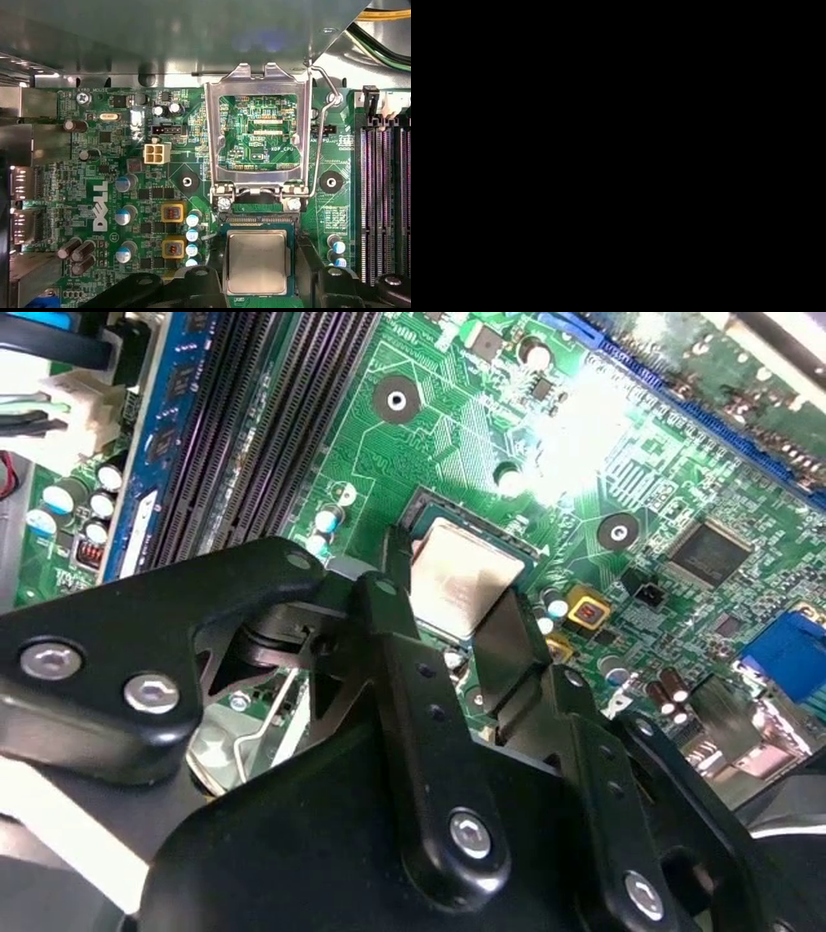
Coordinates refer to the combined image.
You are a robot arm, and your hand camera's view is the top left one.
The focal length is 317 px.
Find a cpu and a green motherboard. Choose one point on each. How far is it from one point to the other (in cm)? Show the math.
Cpu: pixel (256, 261), depth ≈ 15.6 cm
Green motherboard: pixel (92, 168), depth ≈ 16.8 cm
Difference across the image ≈ 9.8 cm
Depth difference = 16.8 − 15.6 = 1.2 cm
Distance = √(difference across the image² + depth difference²) = √(9.8² + 1.2²) = 9.9 cm
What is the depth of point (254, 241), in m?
0.16
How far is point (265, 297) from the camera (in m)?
0.16
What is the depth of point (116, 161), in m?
0.17
